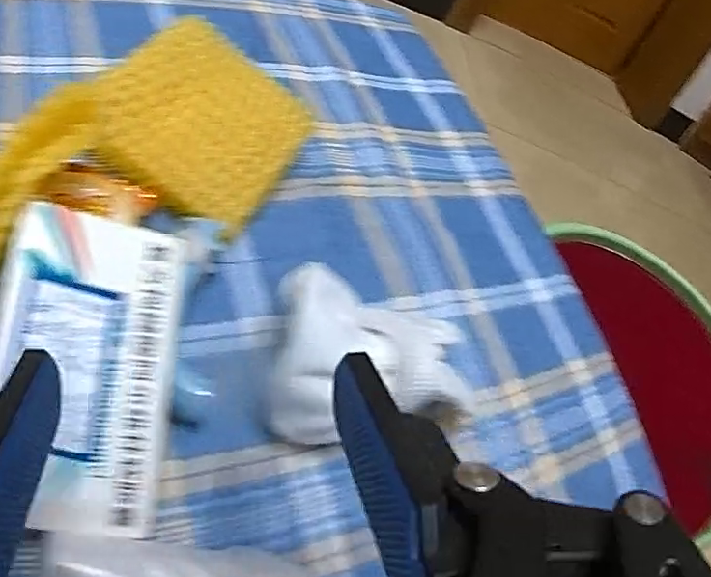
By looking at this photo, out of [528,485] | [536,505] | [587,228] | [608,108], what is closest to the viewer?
[536,505]

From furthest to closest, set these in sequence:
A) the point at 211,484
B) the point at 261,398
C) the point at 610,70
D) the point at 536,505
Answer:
the point at 610,70
the point at 261,398
the point at 211,484
the point at 536,505

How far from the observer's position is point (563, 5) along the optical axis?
194.1 cm

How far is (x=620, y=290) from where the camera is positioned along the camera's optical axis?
44.3 cm

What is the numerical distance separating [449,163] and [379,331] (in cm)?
16.8

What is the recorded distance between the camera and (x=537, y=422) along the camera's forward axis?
248 millimetres

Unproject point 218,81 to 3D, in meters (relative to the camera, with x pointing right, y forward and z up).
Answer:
(-0.055, 0.232, 0.086)

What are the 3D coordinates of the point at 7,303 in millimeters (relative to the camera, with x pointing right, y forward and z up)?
(-87, 132, -6)

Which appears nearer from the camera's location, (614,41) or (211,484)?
(211,484)

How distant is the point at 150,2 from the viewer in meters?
0.30

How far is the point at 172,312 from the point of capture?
162mm

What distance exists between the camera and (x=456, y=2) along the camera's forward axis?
1.71m

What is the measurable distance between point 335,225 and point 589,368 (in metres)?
0.15

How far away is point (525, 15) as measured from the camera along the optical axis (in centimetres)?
197.4

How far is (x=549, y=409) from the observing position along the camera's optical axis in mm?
256

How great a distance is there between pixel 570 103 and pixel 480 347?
183.3 centimetres

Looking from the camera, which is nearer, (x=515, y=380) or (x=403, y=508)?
(x=403, y=508)

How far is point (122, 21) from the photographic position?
0.910 ft

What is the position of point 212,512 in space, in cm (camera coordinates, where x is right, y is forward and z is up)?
(-4.1, 17.2, -7.1)

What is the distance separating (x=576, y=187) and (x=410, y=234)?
55.44 inches

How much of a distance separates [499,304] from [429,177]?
0.257 feet

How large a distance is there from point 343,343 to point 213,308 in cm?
6.0

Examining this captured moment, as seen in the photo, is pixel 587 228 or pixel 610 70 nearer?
pixel 587 228
